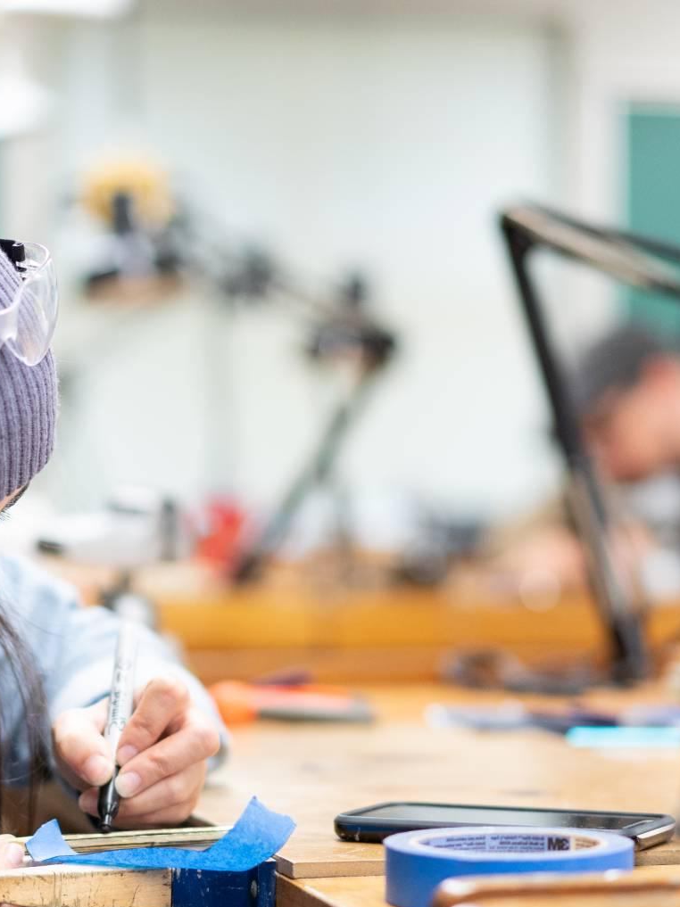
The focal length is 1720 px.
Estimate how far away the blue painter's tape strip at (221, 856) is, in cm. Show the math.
Endpoints: (28, 854), (295, 825)
Real size ≈ 14.1 cm
Size in the image = √((295 − 28)² + (854 − 825)²) = 269 px
Depth = focal length × real size / size in the image = 1720 × 14.1 / 269 = 90.2 cm
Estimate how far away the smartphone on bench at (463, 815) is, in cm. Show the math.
Endpoints: (334, 819), (675, 830)
Real size ≈ 18.8 cm
Size in the image = √((675 − 334)² + (830 − 819)²) = 341 px
Depth = focal length × real size / size in the image = 1720 × 18.8 / 341 = 94.8 cm
